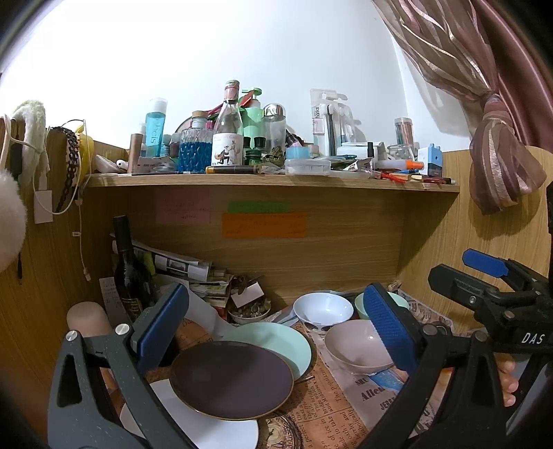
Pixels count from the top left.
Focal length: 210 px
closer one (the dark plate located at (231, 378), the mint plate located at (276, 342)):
the dark plate
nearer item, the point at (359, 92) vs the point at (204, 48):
the point at (204, 48)
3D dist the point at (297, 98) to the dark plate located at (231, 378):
62.8 centimeters
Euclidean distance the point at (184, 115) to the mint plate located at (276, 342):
57.0 centimeters
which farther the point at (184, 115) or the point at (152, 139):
the point at (184, 115)
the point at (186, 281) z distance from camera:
37.6 centimeters
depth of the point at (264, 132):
38.3 centimeters
